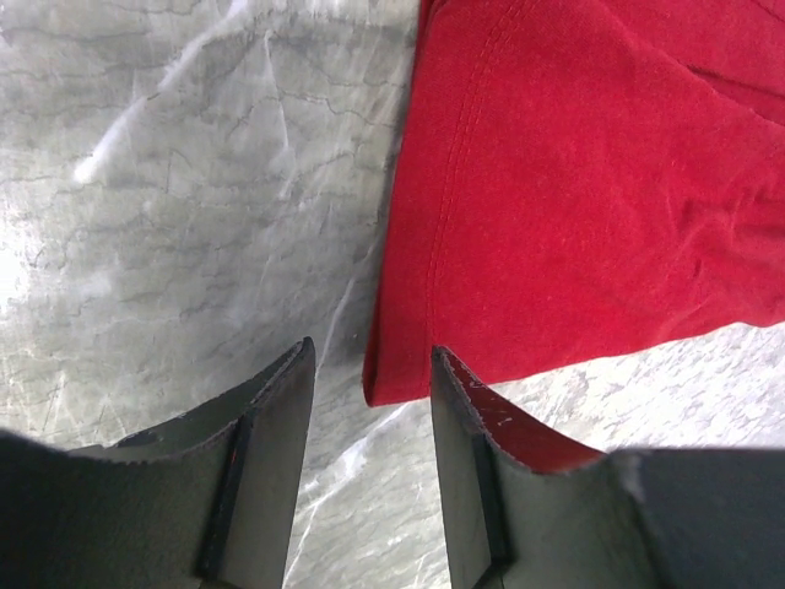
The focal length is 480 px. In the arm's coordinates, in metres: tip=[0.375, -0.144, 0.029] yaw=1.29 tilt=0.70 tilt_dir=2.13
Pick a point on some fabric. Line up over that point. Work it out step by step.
Fabric: at (586, 209)
Spot straight below the gripper: (349, 333)
Offset right in the picture ≈ 0.093 m
Offset up in the picture ≈ 0.036 m
Picture right, in the arm's axes = (cos(yaw), sin(yaw)) = (cos(1.29), sin(1.29)) = (0.277, 0.961)
Picture up, in the arm's axes = (-sin(yaw), cos(yaw)) = (-0.961, 0.277)
Move = offset right × picture right + offset up × picture up = 0.093 × (0.277, 0.961) + 0.036 × (-0.961, 0.277) = (-0.009, 0.099) m
Goal = tip + move = (0.375, -0.144) + (-0.009, 0.099) = (0.366, -0.045) m
Distance to move = √((-0.009)² + 0.099²) = 0.099 m
Lined up before moving (within 0.02 m)? 0.099 ≥ 0.02, so no
